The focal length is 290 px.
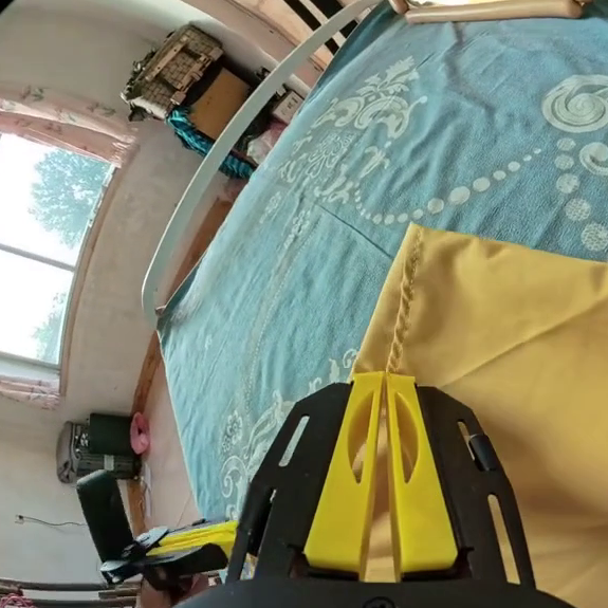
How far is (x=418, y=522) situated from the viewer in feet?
0.17

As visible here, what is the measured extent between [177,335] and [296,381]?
15.31 inches

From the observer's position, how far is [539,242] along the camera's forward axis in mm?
136

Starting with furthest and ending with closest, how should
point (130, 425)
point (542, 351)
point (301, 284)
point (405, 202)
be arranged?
point (130, 425)
point (301, 284)
point (405, 202)
point (542, 351)

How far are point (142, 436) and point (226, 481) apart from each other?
295.4 cm

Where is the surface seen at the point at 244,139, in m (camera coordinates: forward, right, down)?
(1.627, -0.375, -0.949)

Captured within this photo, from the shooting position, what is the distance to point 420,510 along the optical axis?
0.05m

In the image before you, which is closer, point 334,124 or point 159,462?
point 334,124

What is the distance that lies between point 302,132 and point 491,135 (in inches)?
13.37

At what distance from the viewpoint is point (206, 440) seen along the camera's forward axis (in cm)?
35.6

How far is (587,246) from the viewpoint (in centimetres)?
11.3

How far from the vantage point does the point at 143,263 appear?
96.37 inches

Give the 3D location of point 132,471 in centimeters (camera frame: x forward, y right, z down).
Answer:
(268.4, -199.8, 162.5)

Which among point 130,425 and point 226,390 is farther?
point 130,425

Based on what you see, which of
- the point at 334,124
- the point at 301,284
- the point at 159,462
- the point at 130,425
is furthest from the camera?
the point at 130,425

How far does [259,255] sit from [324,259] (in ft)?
0.45

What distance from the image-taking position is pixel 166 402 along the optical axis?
2389mm

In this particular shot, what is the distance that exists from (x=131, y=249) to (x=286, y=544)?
108.96 inches

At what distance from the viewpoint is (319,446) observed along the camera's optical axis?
0.08 m

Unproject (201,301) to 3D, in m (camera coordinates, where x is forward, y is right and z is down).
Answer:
(0.517, -0.179, -0.009)

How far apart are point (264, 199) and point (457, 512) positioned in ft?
1.54

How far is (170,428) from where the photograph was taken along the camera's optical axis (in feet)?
7.18

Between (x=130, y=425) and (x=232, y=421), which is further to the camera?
(x=130, y=425)
